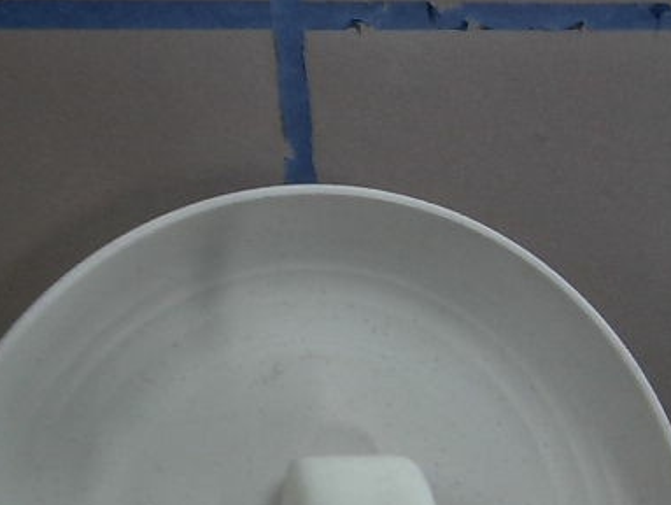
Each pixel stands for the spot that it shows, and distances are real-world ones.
1. If I drew a straight line from the spot at pixel 321,302 to the spot at pixel 381,383, how long would it be?
2.9 centimetres
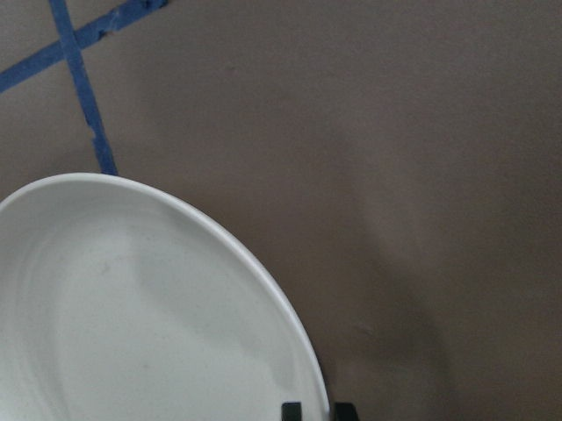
2. If I drew a straight line from the spot at pixel 441,396 to the spot at pixel 356,255, how long would it be?
6.8 centimetres
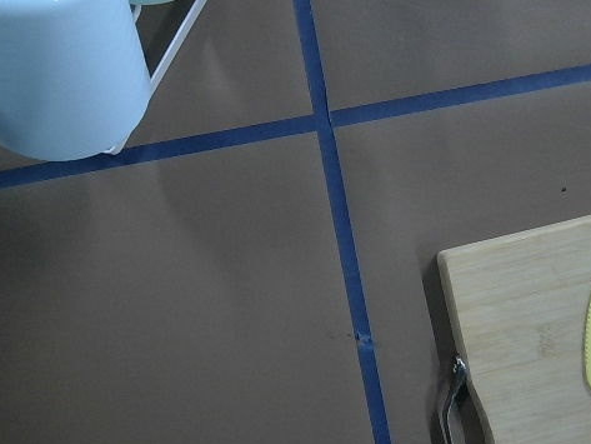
3. If I drew a straight line from the spot at pixel 369,414 to the spot at pixel 195,94, how long would it be?
21.7 centimetres
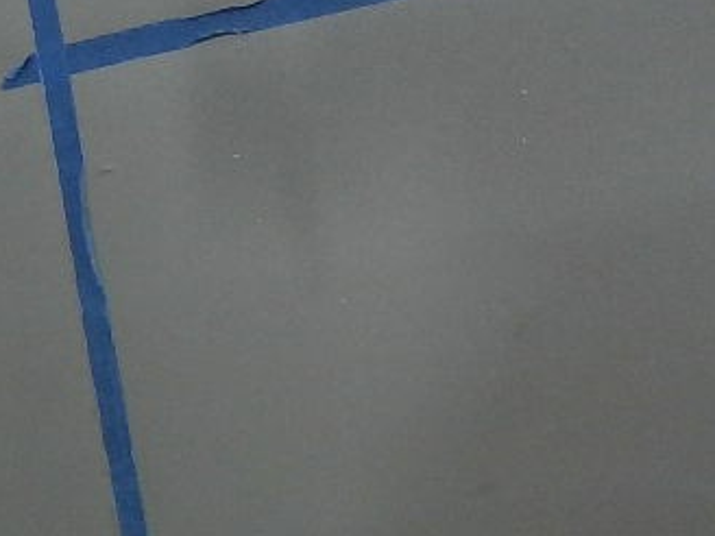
4. If I drew a straight line from the spot at pixel 94,72 to the spot at pixel 393,504, how long would it be?
16.5 centimetres
